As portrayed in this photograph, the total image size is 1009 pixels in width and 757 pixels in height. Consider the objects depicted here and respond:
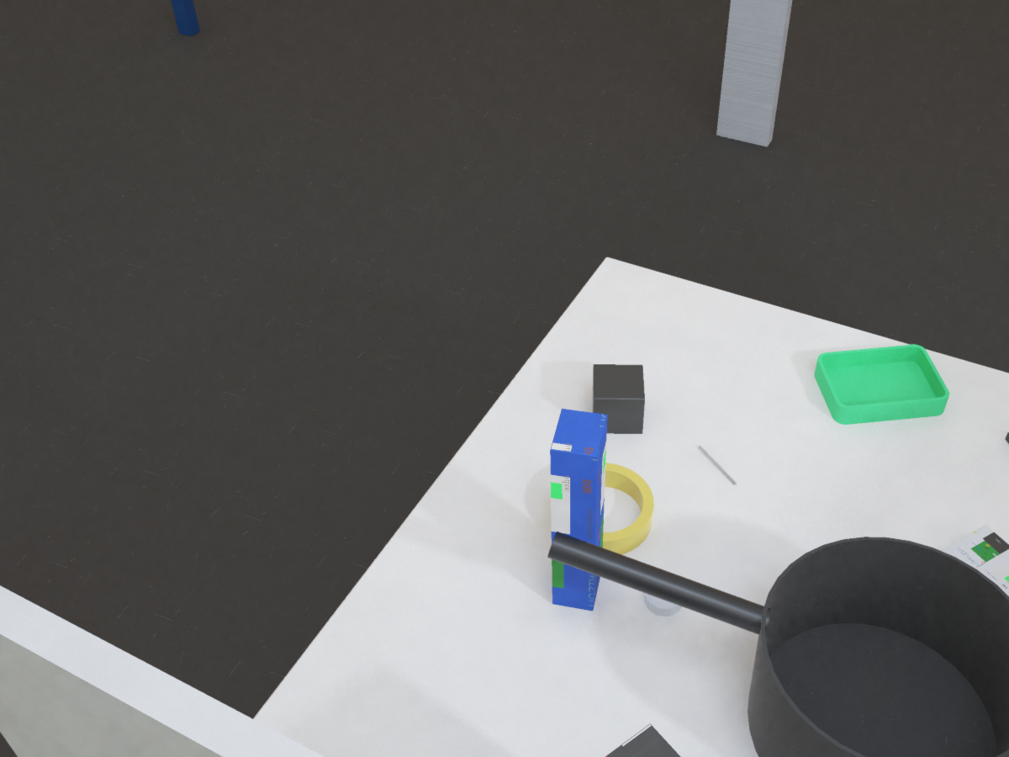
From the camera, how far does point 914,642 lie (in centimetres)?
93.2

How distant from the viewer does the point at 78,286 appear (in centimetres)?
240.9

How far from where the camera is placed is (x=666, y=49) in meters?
3.094

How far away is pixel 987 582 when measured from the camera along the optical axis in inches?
33.13

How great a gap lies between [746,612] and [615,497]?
25.5 cm

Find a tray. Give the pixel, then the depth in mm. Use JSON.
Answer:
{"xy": [880, 384], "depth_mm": 1159}

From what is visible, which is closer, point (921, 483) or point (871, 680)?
point (871, 680)

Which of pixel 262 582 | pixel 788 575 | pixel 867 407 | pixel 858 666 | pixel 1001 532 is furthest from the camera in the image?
pixel 262 582

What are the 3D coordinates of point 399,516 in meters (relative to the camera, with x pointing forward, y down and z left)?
(1.904, 0.237, 0.181)

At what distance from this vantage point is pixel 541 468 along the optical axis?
109.6 cm

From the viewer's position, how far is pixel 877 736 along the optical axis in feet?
2.859

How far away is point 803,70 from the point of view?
9.769ft

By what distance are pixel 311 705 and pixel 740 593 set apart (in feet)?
1.259

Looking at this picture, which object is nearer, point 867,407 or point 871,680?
point 871,680

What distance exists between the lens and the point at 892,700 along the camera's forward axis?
2.932 ft

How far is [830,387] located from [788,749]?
0.436 meters

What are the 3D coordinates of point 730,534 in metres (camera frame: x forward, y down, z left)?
(1.027, 0.145, -0.210)

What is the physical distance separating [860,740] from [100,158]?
8.099ft
